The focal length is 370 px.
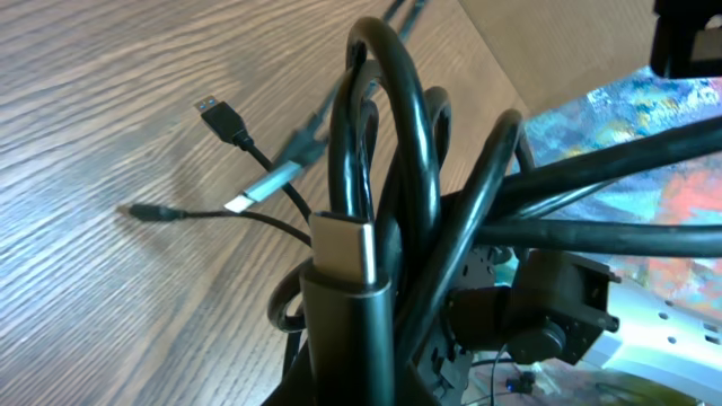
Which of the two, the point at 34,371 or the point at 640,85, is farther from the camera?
the point at 640,85

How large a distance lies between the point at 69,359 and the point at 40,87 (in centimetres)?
17.3

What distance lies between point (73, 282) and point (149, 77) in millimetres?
160

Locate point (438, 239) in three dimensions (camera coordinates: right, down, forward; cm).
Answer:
(1.8, 0.9, 8.8)

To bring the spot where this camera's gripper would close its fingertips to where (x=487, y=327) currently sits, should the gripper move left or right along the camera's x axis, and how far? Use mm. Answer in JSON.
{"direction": "right", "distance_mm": 116}

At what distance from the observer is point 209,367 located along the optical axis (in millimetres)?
255

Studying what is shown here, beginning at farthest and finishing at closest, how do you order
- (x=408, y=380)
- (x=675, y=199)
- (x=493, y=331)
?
(x=675, y=199), (x=493, y=331), (x=408, y=380)

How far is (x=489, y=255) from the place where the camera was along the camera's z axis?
45.9cm

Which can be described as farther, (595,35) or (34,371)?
(595,35)

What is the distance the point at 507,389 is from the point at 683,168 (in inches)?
43.92

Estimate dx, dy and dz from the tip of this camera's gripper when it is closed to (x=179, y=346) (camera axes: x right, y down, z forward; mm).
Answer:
(-122, 63, 151)

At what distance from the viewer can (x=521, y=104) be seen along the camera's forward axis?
0.75 m

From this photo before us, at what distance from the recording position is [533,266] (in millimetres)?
318

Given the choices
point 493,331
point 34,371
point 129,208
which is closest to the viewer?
point 34,371

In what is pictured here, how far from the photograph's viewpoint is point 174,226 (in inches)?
10.44

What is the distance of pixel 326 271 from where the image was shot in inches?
2.50

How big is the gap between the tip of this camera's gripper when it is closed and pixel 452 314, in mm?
297

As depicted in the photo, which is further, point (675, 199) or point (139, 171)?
point (675, 199)

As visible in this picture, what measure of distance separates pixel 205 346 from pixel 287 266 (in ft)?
0.29

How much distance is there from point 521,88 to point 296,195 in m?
0.61

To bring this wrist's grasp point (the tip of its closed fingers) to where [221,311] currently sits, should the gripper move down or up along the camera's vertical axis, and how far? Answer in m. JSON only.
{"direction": "down", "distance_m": 0.046}

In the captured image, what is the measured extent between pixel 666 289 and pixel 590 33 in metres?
0.69

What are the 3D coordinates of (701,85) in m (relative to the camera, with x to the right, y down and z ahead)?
(0.586, -0.205, 0.628)

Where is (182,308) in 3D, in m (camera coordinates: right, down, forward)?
(-0.125, 0.073, 0.254)

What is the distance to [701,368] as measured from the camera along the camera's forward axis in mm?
256

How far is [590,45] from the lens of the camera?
64.7 cm

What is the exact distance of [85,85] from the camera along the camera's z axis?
0.25m
